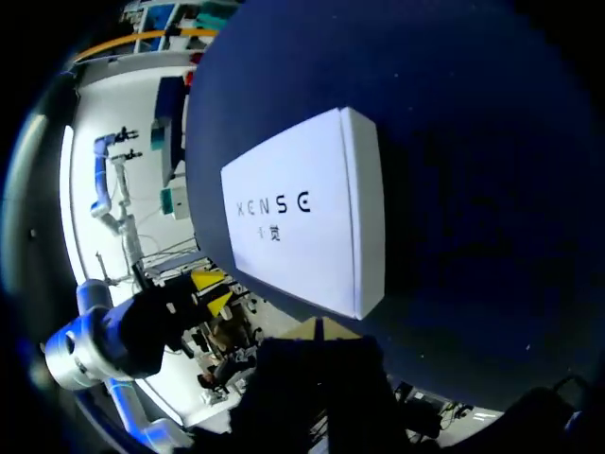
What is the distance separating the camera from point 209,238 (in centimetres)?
48.8

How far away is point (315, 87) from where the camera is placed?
145mm

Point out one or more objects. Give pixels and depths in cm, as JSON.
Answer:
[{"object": "box", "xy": [303, 222], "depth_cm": 14.3}]

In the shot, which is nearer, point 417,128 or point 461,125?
point 461,125

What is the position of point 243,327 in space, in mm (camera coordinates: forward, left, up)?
(2693, 1110, -1306)

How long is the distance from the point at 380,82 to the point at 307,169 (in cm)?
9.1

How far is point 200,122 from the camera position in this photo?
1.265ft

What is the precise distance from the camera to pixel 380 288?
0.149m

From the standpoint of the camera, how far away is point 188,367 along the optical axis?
8.238 ft

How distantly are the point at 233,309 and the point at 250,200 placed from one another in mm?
2876

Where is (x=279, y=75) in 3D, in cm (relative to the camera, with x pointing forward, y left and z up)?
(16.9, 4.3, 19.8)

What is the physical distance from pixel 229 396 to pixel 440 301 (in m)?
4.622

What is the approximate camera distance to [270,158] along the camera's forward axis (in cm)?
15.0

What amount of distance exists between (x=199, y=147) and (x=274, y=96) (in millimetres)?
354

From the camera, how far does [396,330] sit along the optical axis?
15.9 cm

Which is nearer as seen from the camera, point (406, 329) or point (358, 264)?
point (358, 264)

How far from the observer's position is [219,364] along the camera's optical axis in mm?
1961

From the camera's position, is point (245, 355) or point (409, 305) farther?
point (245, 355)
